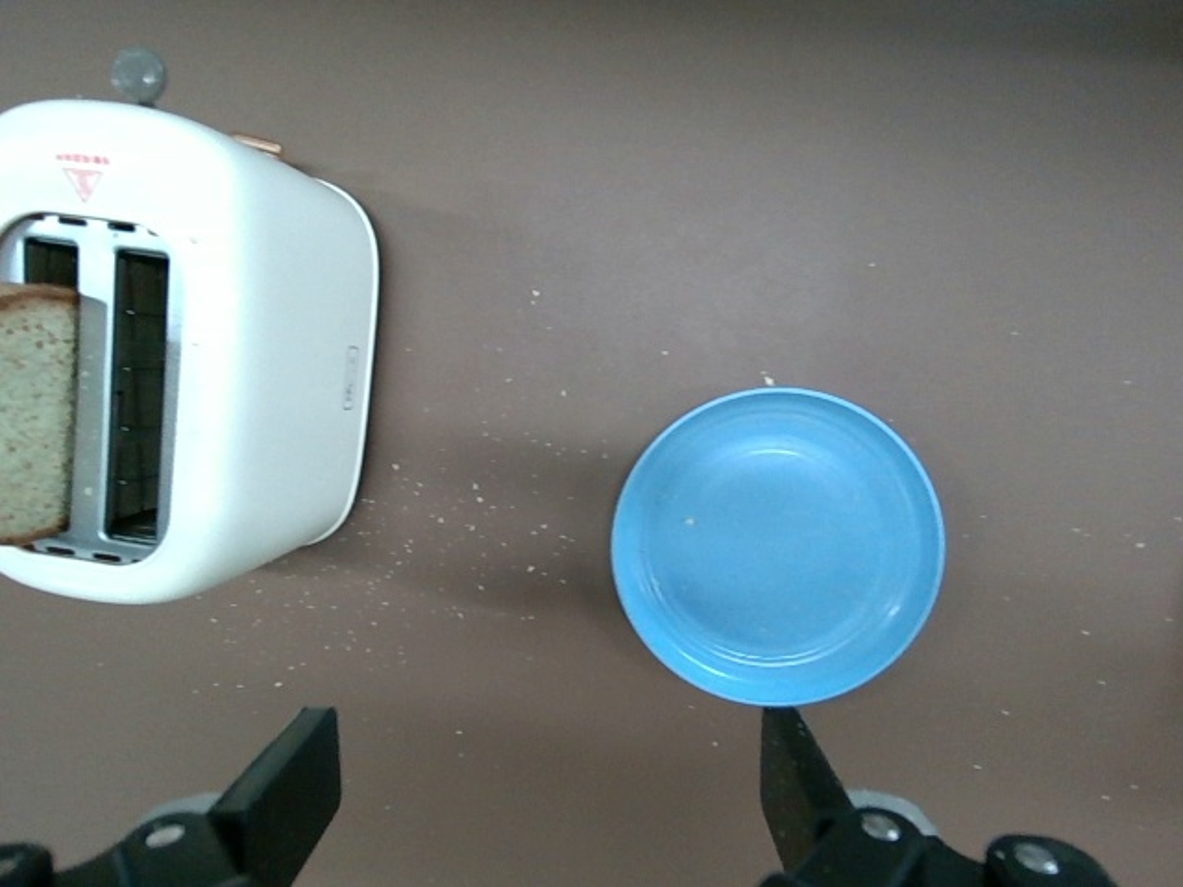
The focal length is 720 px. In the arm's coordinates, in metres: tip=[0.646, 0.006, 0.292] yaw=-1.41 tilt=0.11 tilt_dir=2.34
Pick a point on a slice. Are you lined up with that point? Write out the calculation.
Slice: at (39, 315)
Spot straight below the gripper: (621, 485)
Gap right in the picture ≈ -0.232 m
Gap up in the picture ≈ 0.102 m
Picture right, in the arm's axes = (cos(yaw), sin(yaw)) = (cos(-1.41), sin(-1.41)) = (0.160, -0.987)
Picture up, in the arm's axes = (-sin(yaw), cos(yaw)) = (0.987, 0.160)
Move = gap right × picture right + gap up × picture up = -0.232 × (0.160, -0.987) + 0.102 × (0.987, 0.160) = (0.064, 0.245) m
Target = tip + move = (0.646, 0.006) + (0.064, 0.245) = (0.710, 0.251) m
Length of the move = √(0.064² + 0.245²) = 0.253 m
Lined up (within 0.02 m)? 0.253 ≥ 0.02, so no
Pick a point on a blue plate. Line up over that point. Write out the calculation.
Blue plate: at (779, 531)
Spot straight below the gripper: (621, 485)
Gap right in the picture ≈ 0.099 m
Gap up in the picture ≈ -0.032 m
Picture right, in the arm's axes = (cos(yaw), sin(yaw)) = (cos(-1.41), sin(-1.41)) = (0.160, -0.987)
Picture up, in the arm's axes = (-sin(yaw), cos(yaw)) = (0.987, 0.160)
Move = gap right × picture right + gap up × picture up = 0.099 × (0.160, -0.987) + (-0.032) × (0.987, 0.160) = (-0.016, -0.103) m
Target = tip + move = (0.646, 0.006) + (-0.016, -0.103) = (0.630, -0.097) m
Length of the move = √((-0.016)² + (-0.103)²) = 0.104 m
Lined up before moving (within 0.02 m)? 0.104 ≥ 0.02, so no
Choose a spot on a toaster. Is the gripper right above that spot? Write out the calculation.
Toaster: at (224, 267)
Spot straight below the gripper: (621, 485)
Gap right in the picture ≈ -0.159 m
Gap up in the picture ≈ 0.121 m
Picture right, in the arm's axes = (cos(yaw), sin(yaw)) = (cos(-1.41), sin(-1.41)) = (0.160, -0.987)
Picture up, in the arm's axes = (-sin(yaw), cos(yaw)) = (0.987, 0.160)
Move = gap right × picture right + gap up × picture up = -0.159 × (0.160, -0.987) + 0.121 × (0.987, 0.160) = (0.094, 0.176) m
Target = tip + move = (0.646, 0.006) + (0.094, 0.176) = (0.740, 0.182) m
Length of the move = √(0.094² + 0.176²) = 0.200 m
Lined up (within 0.02 m)? 0.200 ≥ 0.02, so no
